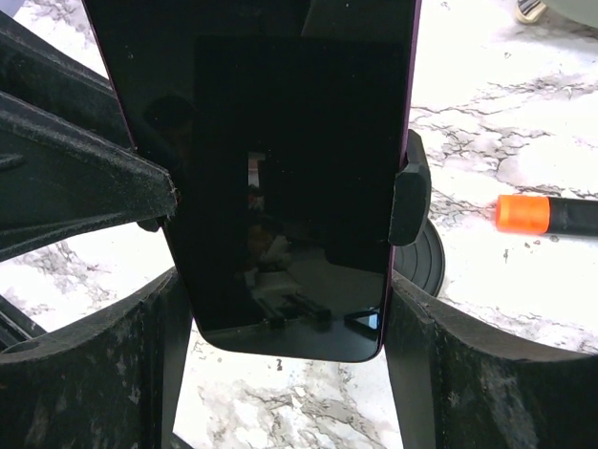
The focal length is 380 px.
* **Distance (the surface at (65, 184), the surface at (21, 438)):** 5.7 cm
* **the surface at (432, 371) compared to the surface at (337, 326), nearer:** The surface at (432, 371)
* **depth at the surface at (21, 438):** 5.9 cm
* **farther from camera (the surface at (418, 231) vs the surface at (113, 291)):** The surface at (113, 291)
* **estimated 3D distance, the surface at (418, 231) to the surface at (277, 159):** 4.3 cm
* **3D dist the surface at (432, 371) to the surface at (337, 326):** 4.8 cm
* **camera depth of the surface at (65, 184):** 9.2 cm
